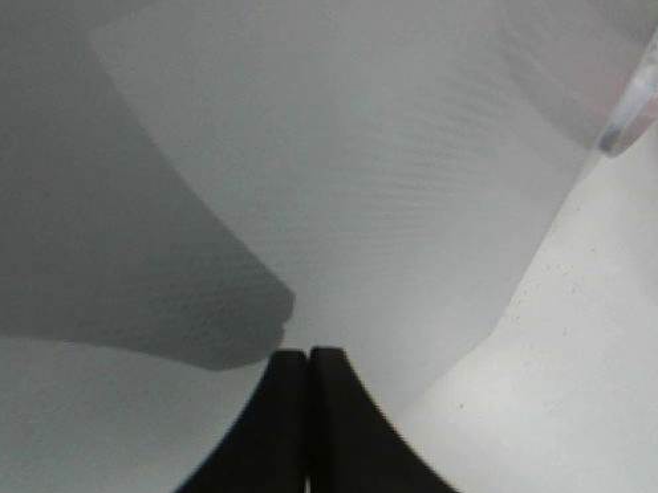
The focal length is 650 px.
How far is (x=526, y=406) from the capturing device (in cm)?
27.7

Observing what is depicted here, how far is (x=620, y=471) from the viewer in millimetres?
265

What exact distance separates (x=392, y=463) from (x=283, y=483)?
0.014 meters

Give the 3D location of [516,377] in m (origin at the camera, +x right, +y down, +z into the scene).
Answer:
(0.079, 0.055, 0.283)

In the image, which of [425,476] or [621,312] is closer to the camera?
[425,476]

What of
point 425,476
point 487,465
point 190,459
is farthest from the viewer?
point 487,465

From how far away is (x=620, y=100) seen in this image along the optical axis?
20.0 centimetres

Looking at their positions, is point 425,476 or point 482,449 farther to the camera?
point 482,449

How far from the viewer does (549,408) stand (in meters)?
0.276

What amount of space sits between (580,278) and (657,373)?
50 mm

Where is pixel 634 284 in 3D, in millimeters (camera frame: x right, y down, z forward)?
(139, 17, 306)

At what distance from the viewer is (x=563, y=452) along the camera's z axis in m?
0.268

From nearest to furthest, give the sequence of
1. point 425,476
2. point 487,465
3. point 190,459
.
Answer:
point 425,476 < point 190,459 < point 487,465

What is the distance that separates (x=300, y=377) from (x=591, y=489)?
203mm

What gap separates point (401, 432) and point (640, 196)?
0.169 meters

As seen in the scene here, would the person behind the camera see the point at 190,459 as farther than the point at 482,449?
No

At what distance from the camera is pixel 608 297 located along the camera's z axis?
0.302 metres

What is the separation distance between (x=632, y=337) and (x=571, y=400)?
0.140 ft

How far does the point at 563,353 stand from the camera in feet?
0.947

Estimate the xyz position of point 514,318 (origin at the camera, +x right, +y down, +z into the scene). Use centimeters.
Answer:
(8.2, 3.2, 29.7)

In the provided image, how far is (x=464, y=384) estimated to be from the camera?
280 millimetres

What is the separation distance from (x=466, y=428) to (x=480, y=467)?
1.5 cm

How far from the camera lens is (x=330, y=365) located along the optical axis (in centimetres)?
10.8
